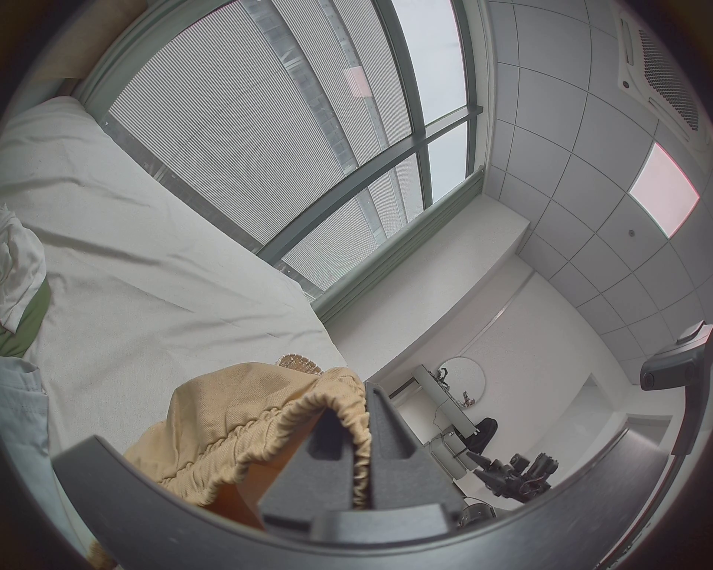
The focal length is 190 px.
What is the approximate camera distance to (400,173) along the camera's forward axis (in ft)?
5.11

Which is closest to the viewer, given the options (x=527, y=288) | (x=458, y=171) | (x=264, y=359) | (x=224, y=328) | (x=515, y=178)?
(x=224, y=328)

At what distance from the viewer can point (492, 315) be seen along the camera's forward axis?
2.32m

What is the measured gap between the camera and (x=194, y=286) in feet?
1.60

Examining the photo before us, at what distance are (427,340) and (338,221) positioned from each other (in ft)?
6.07

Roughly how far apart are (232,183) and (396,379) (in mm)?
2626

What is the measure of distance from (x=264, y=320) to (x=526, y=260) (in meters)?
3.39

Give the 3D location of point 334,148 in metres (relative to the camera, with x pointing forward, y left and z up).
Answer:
(1.154, 0.152, 0.944)

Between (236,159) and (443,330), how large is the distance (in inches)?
110.39

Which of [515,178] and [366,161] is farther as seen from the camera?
[515,178]

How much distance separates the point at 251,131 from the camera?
0.79 m

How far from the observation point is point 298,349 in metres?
0.81

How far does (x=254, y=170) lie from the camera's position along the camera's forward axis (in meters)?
0.95

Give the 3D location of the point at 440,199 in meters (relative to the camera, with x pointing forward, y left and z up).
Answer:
(1.950, -0.945, 0.965)

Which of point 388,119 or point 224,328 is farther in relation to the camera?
point 388,119

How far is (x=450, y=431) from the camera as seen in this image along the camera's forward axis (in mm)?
1810

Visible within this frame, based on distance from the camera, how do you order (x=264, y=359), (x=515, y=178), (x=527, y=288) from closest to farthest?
(x=264, y=359), (x=515, y=178), (x=527, y=288)

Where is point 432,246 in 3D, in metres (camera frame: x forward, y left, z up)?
(2.214, -0.919, 0.478)

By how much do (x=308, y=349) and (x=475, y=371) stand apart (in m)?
2.33

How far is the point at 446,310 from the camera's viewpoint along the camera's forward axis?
1.89 metres

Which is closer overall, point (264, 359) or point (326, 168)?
point (264, 359)

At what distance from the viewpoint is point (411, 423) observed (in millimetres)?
2145

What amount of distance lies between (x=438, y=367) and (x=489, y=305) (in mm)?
1127
